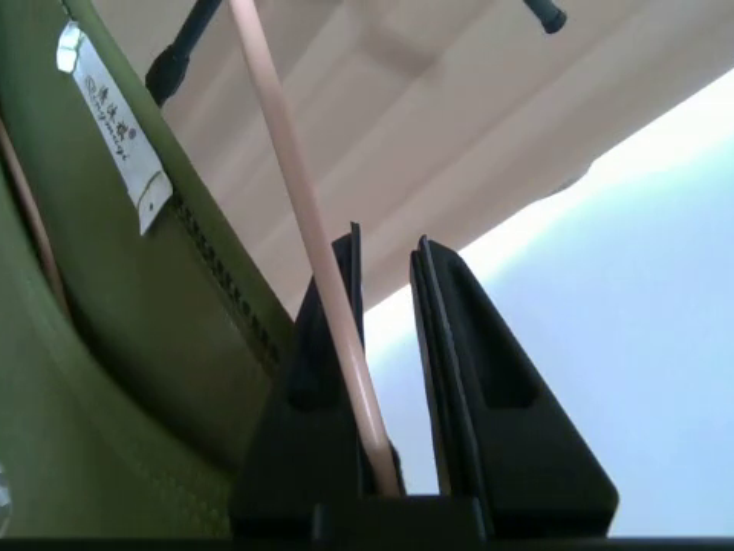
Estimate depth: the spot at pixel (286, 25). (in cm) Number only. 81.2
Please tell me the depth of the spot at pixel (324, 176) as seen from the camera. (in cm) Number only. 112.4
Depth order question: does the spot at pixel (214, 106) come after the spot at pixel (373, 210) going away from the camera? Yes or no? No.
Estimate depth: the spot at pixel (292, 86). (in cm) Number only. 90.6
